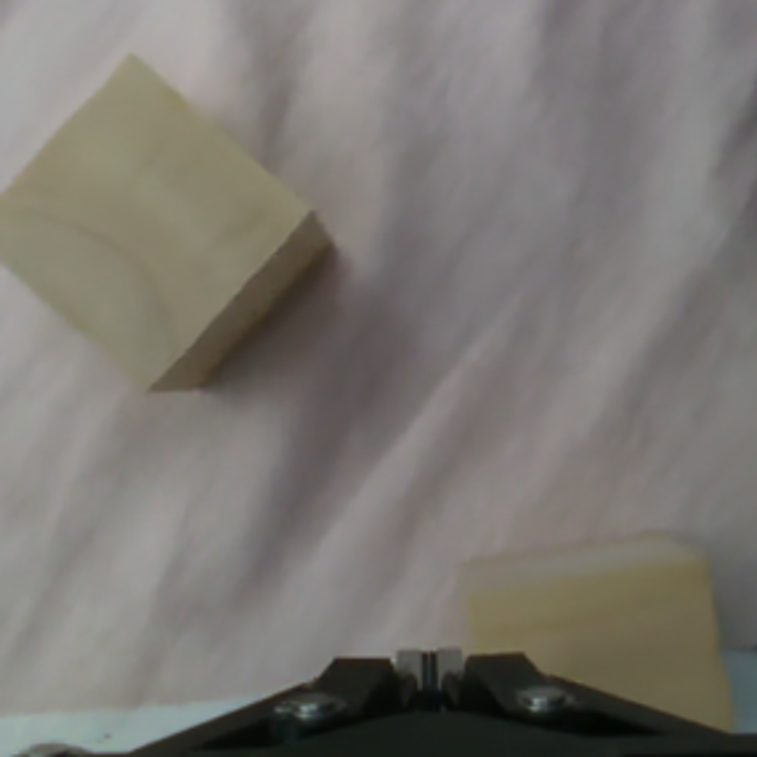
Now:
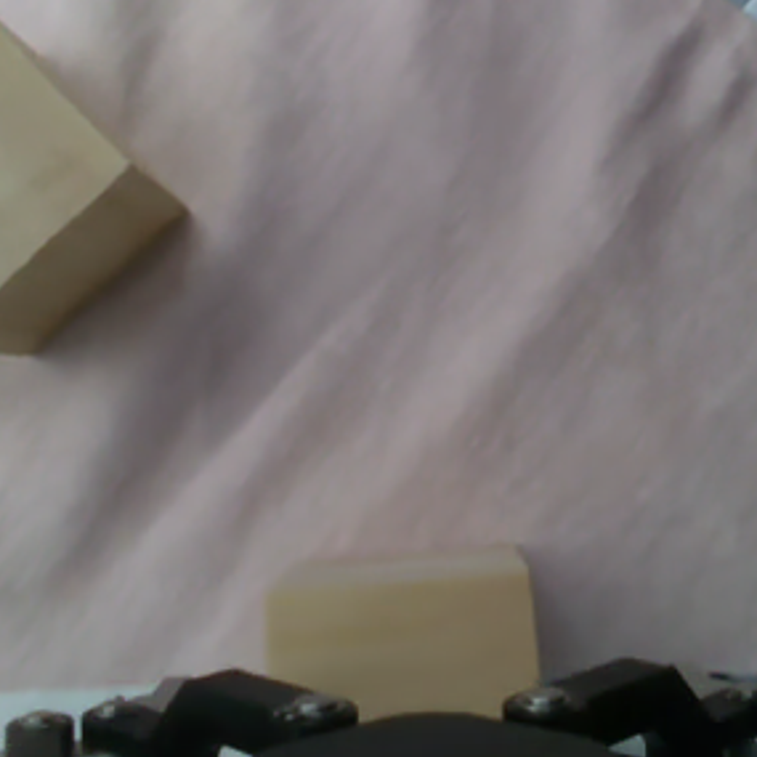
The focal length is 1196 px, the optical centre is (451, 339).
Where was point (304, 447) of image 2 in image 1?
[458, 455]
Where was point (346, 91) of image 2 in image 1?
[470, 122]
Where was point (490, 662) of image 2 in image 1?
[673, 640]
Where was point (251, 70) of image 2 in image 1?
[380, 109]
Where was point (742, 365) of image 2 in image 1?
out of view
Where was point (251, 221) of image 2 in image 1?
[392, 250]
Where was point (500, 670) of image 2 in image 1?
[681, 647]
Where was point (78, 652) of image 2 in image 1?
[265, 660]
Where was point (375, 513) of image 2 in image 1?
[529, 512]
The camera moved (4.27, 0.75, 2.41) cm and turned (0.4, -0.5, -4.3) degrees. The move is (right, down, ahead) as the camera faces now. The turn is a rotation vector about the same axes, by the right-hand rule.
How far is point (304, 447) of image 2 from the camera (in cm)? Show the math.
In image 1: (458, 455)
Lens distortion: small
Corrected for the turn = (458, 455) rotated by (-0.4, 0.5, 4.3) degrees = (459, 464)
Parallax in x = 459 − 304 = 155 px
Pixels from centre = 459 − 451 = 8 px
Depth = (focal length × move right − pixels from centre × move ahead) ÷ parallax = (1196 × 4.27 − 8 × 2.41) ÷ 155 = (5106.92 − 19.28) ÷ 155 = 5087.64 ÷ 155 = 32.8 cm
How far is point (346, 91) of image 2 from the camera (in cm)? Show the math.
In image 1: (470, 122)
Lens distortion: small
Corrected for the turn = (470, 122) rotated by (-0.4, 0.5, 4.3) degrees = (496, 133)
Parallax in x = 496 − 346 = 150 px
Pixels from centre = 496 − 451 = 45 px
Depth = (focal length × move right − pixels from centre × move ahead) ÷ parallax = (1196 × 4.27 − 45 × 2.41) ÷ 150 = (5106.92 − 108.45) ÷ 150 = 4998.47 ÷ 150 = 33.3 cm
